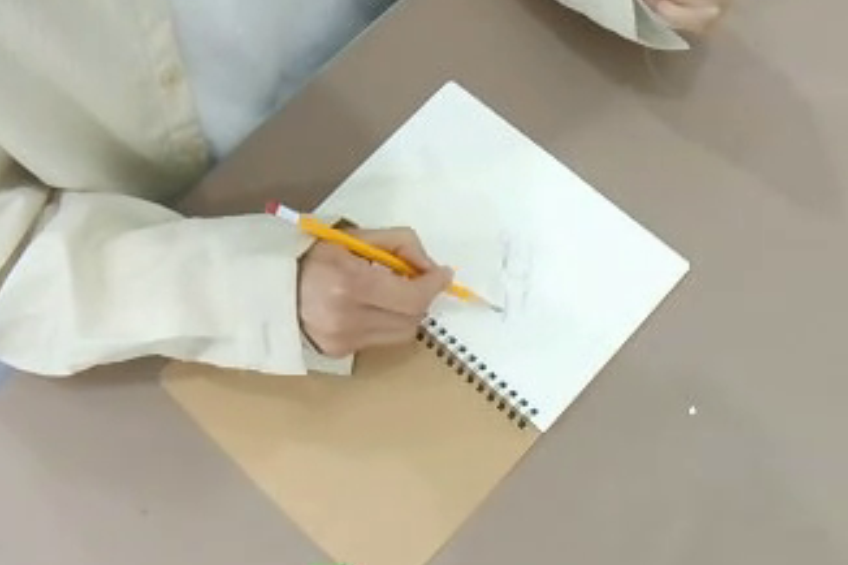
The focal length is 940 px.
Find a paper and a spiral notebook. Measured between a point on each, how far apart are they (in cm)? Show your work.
Paper: at (573, 272), depth ~ 58.6 cm
Spiral notebook: at (375, 459), depth ~ 55.3 cm
Gap across the image ~ 16.4 cm
Depth gap = 58.6 - 55.3 = 3.3 cm
Total distance = sqrt(gap across the image**2 + depth gap**2) = sqrt(16.4**2 + 3.3**2) = 16.7 cm
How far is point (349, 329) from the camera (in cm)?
52.3
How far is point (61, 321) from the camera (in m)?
0.523
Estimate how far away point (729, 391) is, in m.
0.559
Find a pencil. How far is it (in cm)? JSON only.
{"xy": [308, 225], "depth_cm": 52.6}
